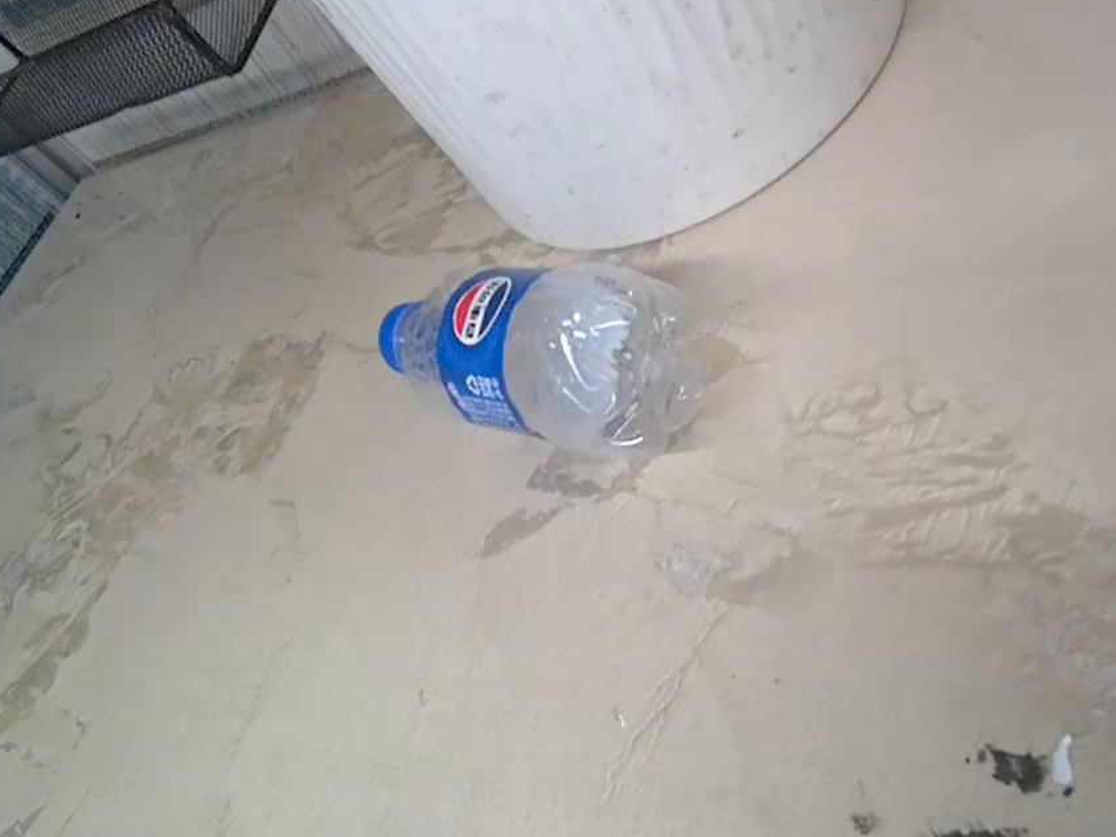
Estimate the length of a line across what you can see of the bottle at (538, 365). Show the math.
Real span ≈ 5.2 cm
Edge pixels: (522, 432), (563, 268)
Apparent span = √((563 - 522)² + (432 - 268)²) = 169 px
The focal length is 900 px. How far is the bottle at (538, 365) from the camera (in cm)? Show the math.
Depth = focal length × real span / apparent span = 900 × 5.2 / 169 = 27.7 cm
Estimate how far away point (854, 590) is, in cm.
25.7
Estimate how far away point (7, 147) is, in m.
0.590
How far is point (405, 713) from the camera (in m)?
0.306
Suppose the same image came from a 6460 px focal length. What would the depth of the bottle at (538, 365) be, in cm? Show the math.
Depth = focal length × real span / apparent span = 6460 × 5.2 / 169 = 198.8 cm
